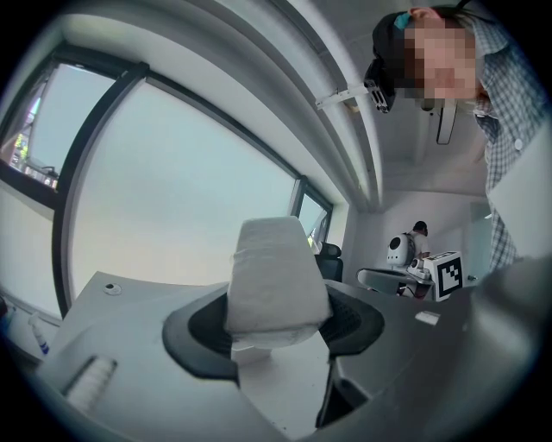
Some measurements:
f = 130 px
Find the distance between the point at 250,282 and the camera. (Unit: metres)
Approximately 0.082 metres
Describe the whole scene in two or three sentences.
A wide-angle view shows a bright room with large pale window panels in dark frames on the left and white pipes running along the ceiling. A pale, block-like object stands in the middle above a grey surface with dark curved parts around it. A person in a checked shirt leans in at the upper right, and another person in a dark cap is in the background near white equipment and a black-and-white marker.
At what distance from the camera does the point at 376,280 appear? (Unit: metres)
Approximately 0.178 metres
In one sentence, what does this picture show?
It shows a fisheye view of a room with a pale block-like object in front, large windows on the left, and two people on the right.
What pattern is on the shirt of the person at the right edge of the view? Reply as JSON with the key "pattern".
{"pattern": "checked"}
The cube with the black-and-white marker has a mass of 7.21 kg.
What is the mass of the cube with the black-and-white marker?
7.21 kg
